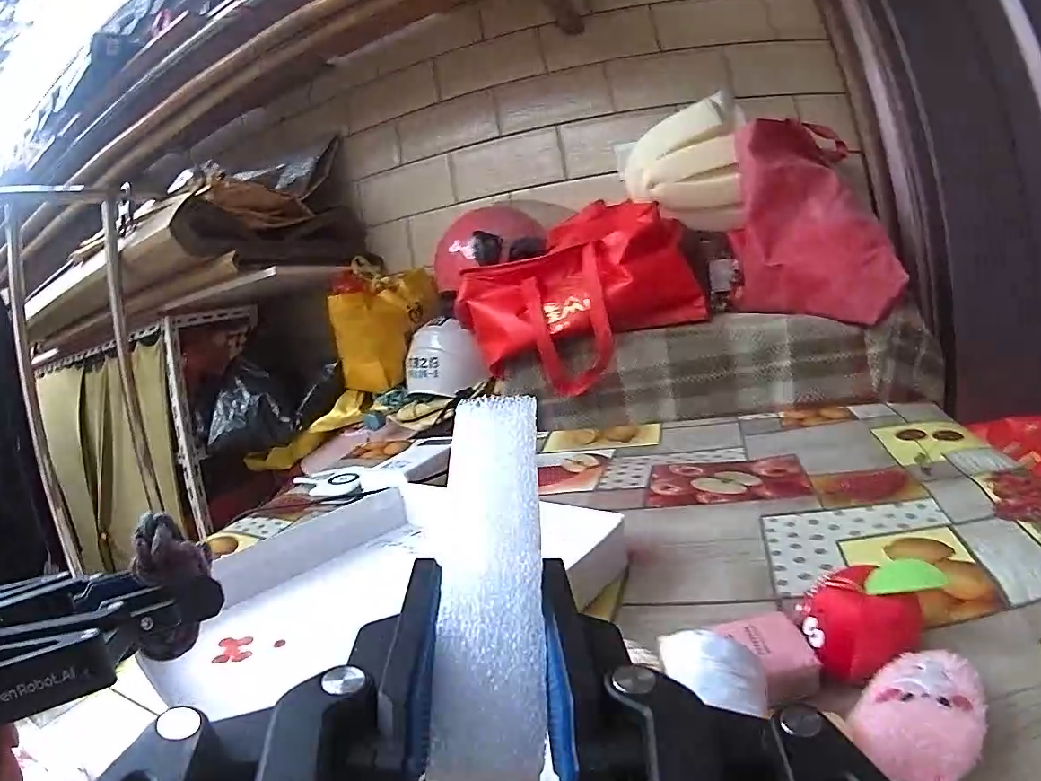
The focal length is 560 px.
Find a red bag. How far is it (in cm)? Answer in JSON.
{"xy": [610, 270], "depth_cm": 82.0}
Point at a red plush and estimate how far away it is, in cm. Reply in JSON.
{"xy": [854, 631], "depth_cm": 20.2}
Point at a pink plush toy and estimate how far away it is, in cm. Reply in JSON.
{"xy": [920, 720], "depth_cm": 13.2}
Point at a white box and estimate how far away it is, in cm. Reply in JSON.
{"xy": [301, 591], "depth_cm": 42.4}
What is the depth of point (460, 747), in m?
0.08
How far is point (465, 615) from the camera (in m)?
0.10
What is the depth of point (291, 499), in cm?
68.0
